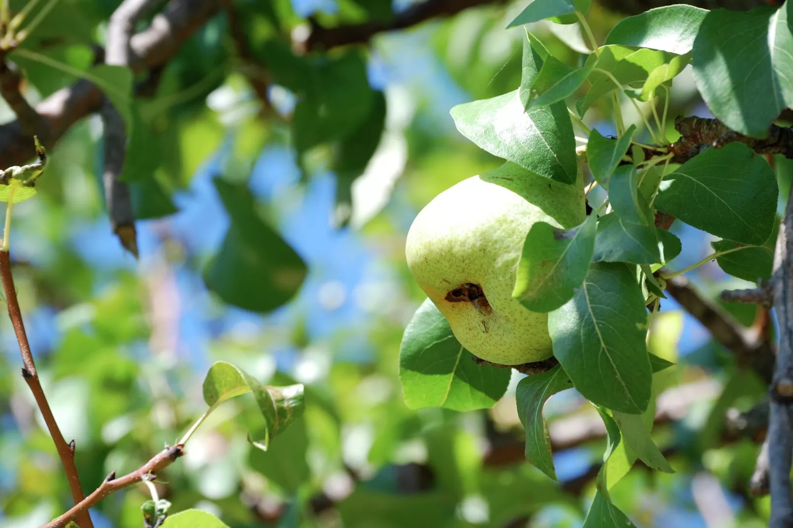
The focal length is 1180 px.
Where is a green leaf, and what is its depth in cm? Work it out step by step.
Pixel: (605, 338)
Opposite edges: (594, 264), (617, 410)
Size in pixels = sqrt((617 - 594)**2 + (410 - 264)**2) = 148 px
Actual size ~ 4.8 cm
Depth = focal length * actual size / size in pixels = 1180 * 4.8 / 148 = 38.3 cm
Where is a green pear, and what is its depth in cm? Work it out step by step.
Pixel: (489, 257)
Opposite edges: (475, 354), (503, 164)
Size in pixels = sqrt((503 - 475)**2 + (354 - 164)**2) = 192 px
Actual size ~ 6.8 cm
Depth = focal length * actual size / size in pixels = 1180 * 6.8 / 192 = 41.8 cm
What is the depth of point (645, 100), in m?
0.401
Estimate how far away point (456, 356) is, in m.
0.474
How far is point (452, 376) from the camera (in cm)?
47.4
